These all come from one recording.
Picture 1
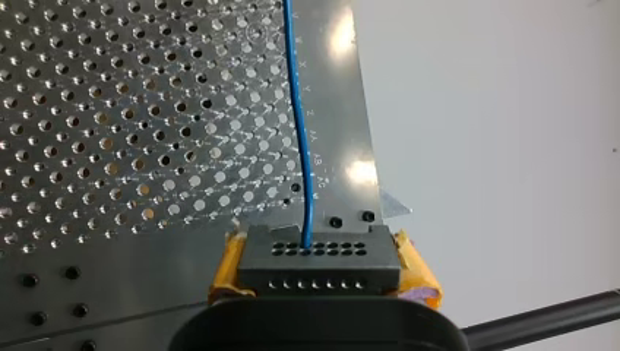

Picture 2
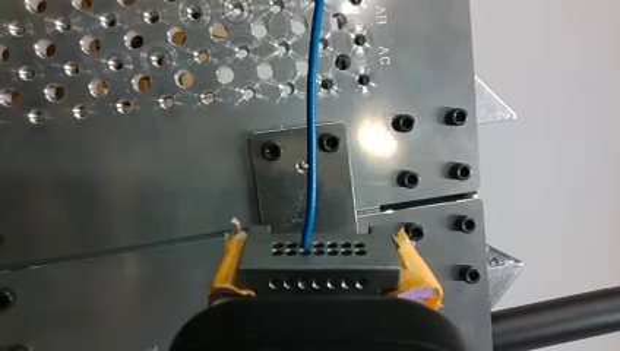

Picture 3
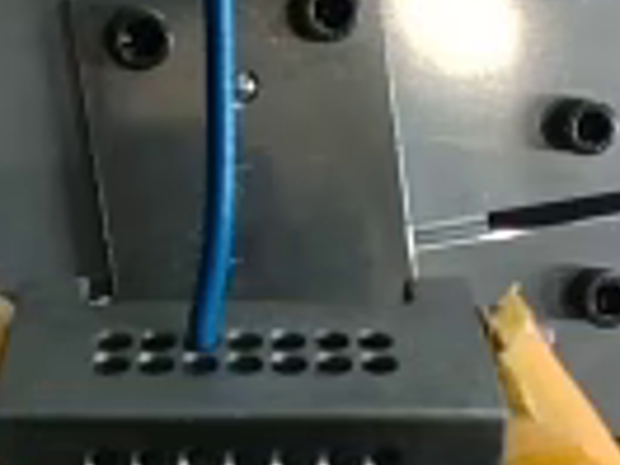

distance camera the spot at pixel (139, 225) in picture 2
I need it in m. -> 0.222
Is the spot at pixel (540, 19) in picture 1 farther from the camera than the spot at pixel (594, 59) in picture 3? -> Yep.
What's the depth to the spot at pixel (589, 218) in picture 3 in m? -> 0.245
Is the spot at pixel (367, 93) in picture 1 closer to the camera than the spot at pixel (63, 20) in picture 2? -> Nope.
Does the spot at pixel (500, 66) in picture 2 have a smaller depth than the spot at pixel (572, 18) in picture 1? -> Yep.
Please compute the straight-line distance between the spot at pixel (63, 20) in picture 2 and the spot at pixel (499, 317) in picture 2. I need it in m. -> 0.313
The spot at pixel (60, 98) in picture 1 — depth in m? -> 0.333
